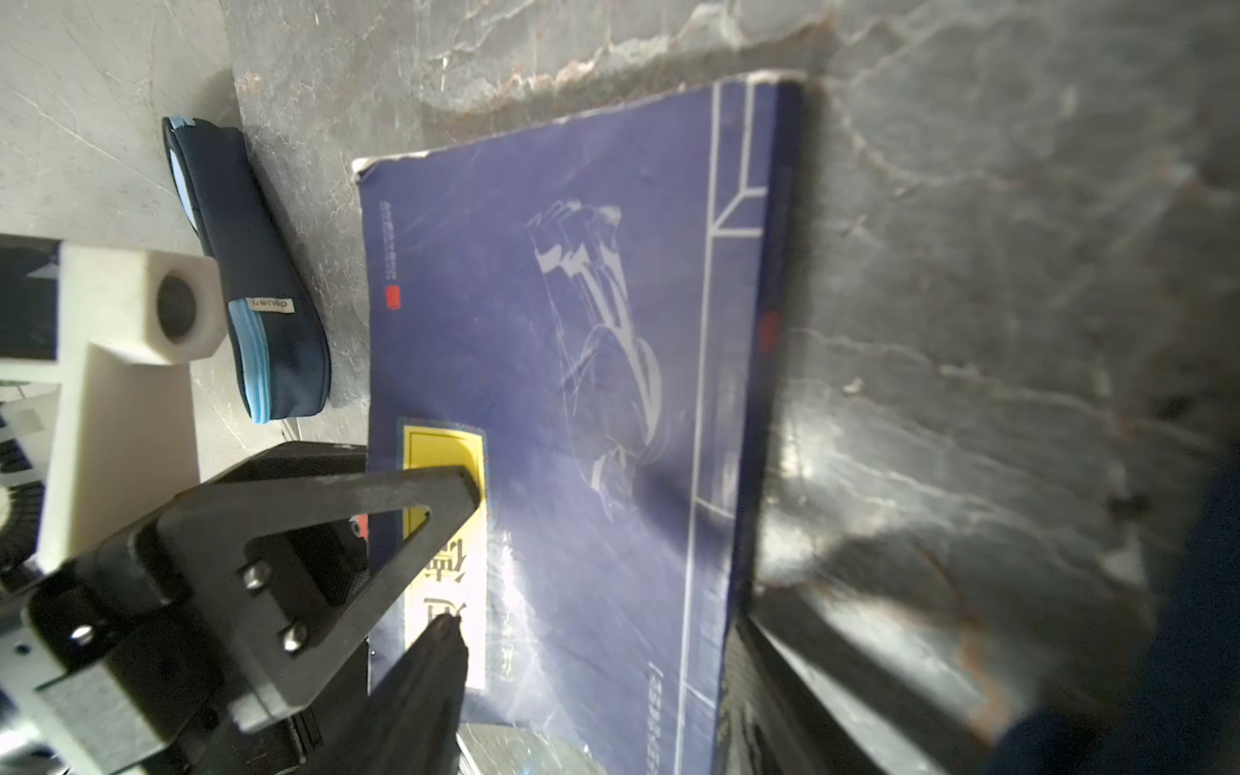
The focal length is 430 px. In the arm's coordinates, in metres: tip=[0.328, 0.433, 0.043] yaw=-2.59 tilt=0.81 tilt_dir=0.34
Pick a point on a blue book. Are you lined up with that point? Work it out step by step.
Blue book: pixel (575, 248)
Where the gripper would land if lowered straight down: (643, 589)
Error right in the picture ≈ -0.021 m
Error up in the picture ≈ 0.075 m
Picture right, in the arm's axes = (cos(yaw), sin(yaw)) = (cos(-2.59), sin(-2.59)) = (-0.852, -0.524)
Picture up, in the arm's axes = (-sin(yaw), cos(yaw)) = (0.524, -0.852)
Move = error right × picture right + error up × picture up = -0.021 × (-0.852, -0.524) + 0.075 × (0.524, -0.852) = (0.057, -0.053) m
Goal = tip + move = (0.328, 0.433) + (0.057, -0.053) = (0.385, 0.380) m
Distance to move = √(0.057² + (-0.053)²) = 0.078 m
Lined up (within 0.02 m)? 0.078 ≥ 0.02, so no
